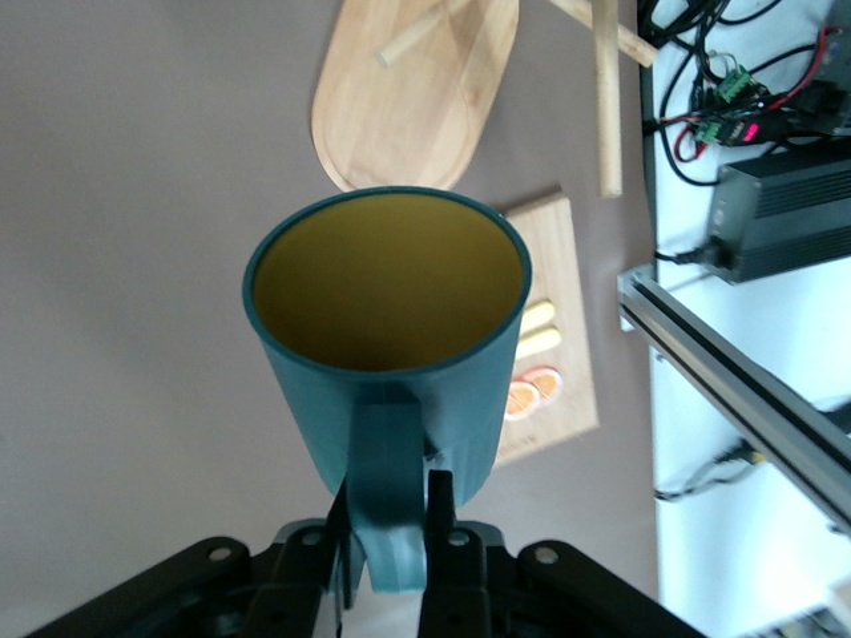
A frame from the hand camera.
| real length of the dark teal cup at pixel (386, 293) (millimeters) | 112 |
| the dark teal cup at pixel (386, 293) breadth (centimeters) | 7 |
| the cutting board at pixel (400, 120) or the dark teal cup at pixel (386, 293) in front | dark teal cup |
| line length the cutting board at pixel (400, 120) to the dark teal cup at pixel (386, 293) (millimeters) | 279 |
